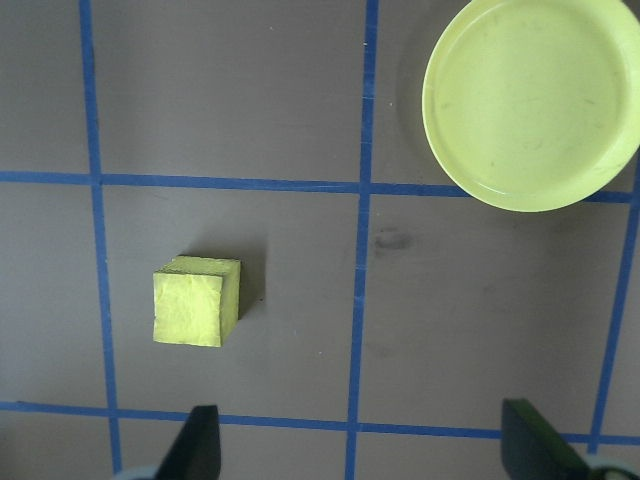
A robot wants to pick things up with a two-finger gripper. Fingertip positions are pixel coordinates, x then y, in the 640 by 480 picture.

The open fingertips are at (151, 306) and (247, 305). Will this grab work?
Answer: Yes

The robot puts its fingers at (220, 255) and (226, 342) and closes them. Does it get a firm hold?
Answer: Yes

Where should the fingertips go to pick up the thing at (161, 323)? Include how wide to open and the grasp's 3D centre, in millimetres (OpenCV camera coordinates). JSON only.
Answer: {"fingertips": [[149, 287], [249, 307]], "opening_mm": 90, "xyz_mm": [-109, 51, 407]}

